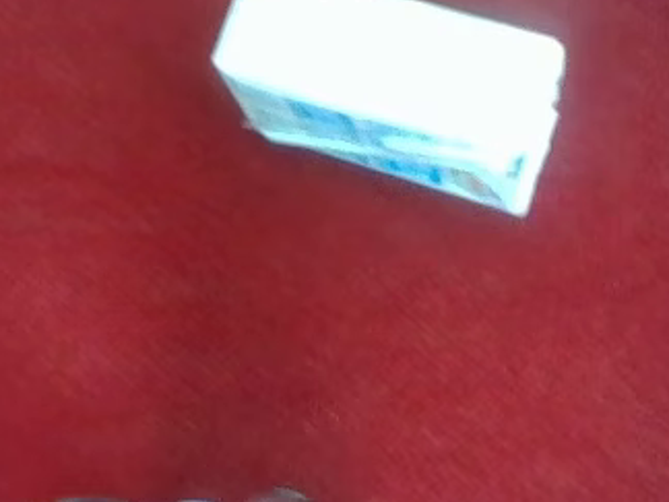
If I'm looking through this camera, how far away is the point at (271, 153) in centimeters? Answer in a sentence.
From the lens, the point at (271, 153) is about 29.2 cm away.
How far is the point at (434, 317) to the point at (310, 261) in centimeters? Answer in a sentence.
Measured in 3D, the distance from the point at (434, 317) to the point at (310, 261) is 3.0 cm.
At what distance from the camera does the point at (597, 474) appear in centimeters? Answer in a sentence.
The z-distance from the camera to the point at (597, 474) is 25.9 cm.
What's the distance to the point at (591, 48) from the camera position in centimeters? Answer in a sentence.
The image puts the point at (591, 48) at a depth of 28.8 cm.
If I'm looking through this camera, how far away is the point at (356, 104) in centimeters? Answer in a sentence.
Along the camera's viewing axis, the point at (356, 104) is 26.0 cm out.
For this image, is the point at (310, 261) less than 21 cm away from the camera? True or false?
false
